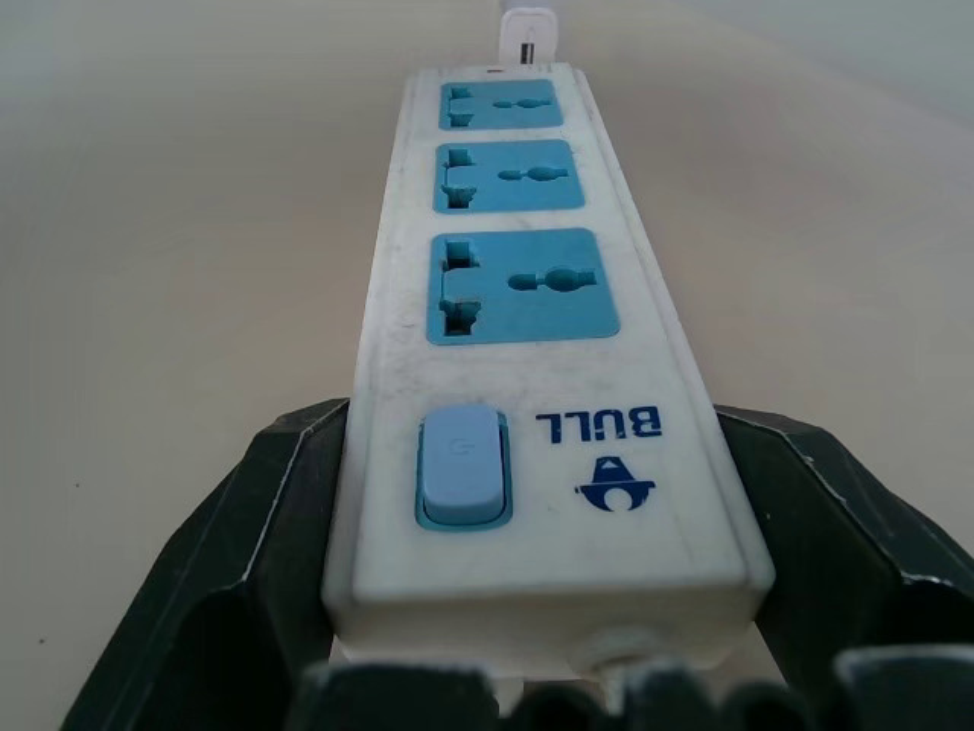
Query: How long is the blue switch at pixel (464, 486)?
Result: Best guess, 1.7 centimetres.
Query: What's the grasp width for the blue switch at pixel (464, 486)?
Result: Around 1.1 centimetres, I'd say.
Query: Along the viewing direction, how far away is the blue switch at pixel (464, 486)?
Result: That's 7.6 centimetres.
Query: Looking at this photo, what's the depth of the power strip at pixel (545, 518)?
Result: I'd say 7.5 centimetres.
